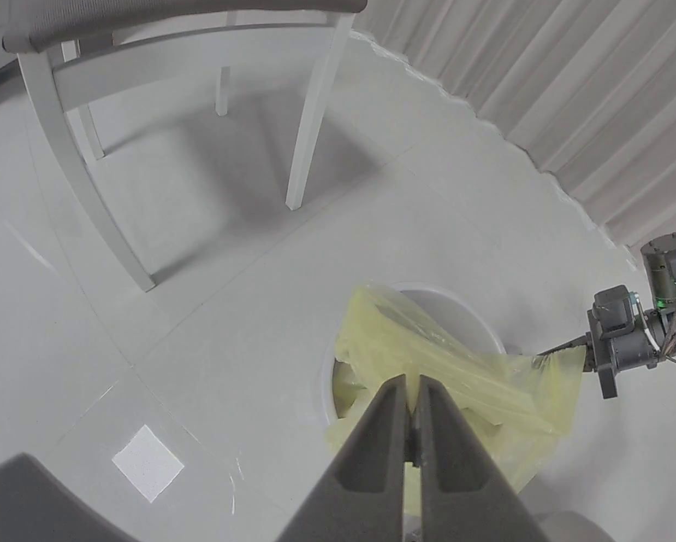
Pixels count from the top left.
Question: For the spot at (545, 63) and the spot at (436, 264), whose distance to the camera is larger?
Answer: spot at (545, 63)

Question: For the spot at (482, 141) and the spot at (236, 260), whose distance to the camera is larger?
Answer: spot at (482, 141)

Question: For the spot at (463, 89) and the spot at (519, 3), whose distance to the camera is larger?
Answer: spot at (463, 89)

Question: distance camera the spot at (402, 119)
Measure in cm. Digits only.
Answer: 91.1

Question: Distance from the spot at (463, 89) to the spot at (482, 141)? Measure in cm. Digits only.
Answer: 32.3

